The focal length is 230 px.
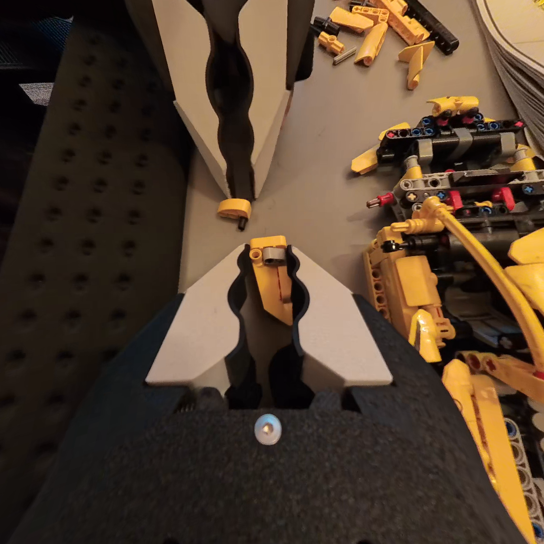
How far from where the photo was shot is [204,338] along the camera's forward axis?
0.075 meters

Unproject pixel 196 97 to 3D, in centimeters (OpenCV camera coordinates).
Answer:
(-4.3, -9.8, 12.8)

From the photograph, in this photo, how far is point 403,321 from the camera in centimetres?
11.1

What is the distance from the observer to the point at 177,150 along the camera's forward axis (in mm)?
167

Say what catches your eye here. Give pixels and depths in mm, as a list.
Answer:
- yellow model [441,265]: 113 mm

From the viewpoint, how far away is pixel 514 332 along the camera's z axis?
0.094 metres

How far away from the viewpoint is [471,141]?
138 millimetres

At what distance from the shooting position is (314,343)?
0.073 metres

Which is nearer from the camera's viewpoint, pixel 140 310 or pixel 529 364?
pixel 529 364

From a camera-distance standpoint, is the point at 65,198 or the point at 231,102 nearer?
the point at 65,198

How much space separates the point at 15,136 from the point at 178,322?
26.8 centimetres

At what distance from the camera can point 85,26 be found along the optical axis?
0.600 feet

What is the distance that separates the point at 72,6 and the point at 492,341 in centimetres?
37.2

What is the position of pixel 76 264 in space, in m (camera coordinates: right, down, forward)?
(-0.117, -0.004, 0.137)

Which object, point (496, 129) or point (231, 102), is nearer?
point (496, 129)

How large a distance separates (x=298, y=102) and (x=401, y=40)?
0.109 m

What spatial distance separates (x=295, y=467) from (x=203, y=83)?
169 mm

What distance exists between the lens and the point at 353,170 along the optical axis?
0.161 m
